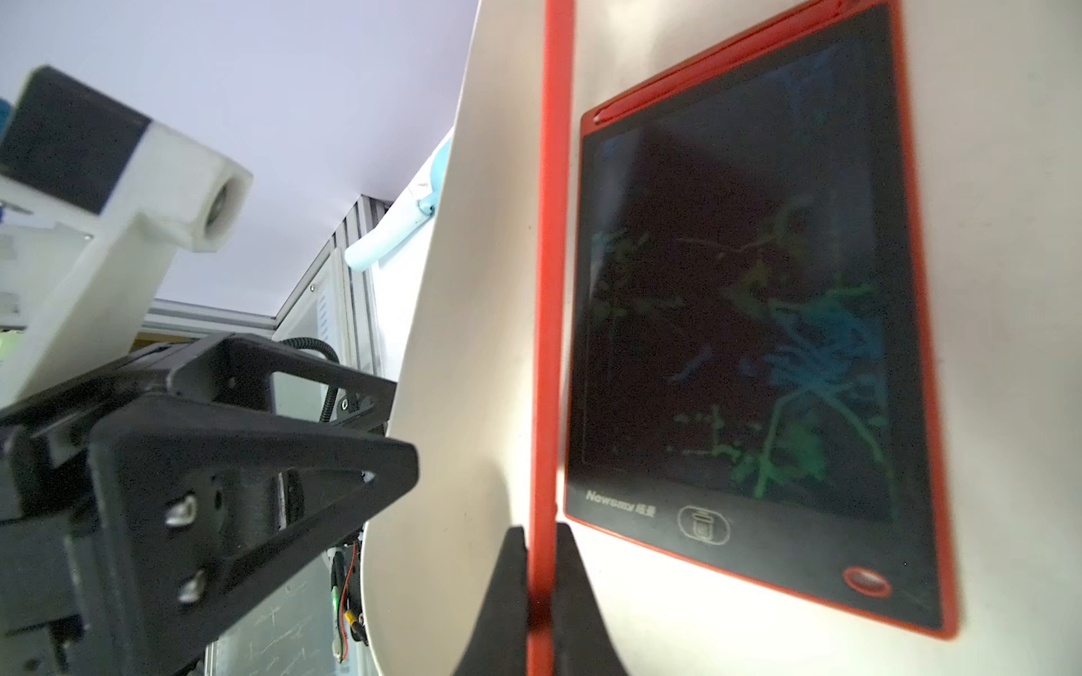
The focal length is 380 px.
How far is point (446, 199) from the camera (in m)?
0.194
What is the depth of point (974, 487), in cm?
11.3
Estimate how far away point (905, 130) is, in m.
0.130
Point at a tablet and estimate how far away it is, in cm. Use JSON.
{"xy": [757, 456], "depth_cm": 14.7}
